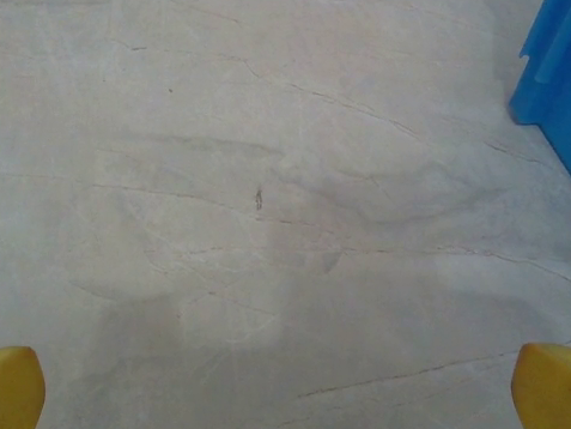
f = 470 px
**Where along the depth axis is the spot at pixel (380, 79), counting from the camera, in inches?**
approx. 10.0 in

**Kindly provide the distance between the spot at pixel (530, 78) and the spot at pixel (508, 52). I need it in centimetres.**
approx. 6.8 cm

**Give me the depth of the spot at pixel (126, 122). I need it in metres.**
approx. 0.228 m

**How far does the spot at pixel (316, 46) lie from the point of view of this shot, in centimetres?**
approx. 27.4 cm

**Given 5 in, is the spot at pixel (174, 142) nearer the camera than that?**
nope

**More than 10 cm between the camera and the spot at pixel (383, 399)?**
yep

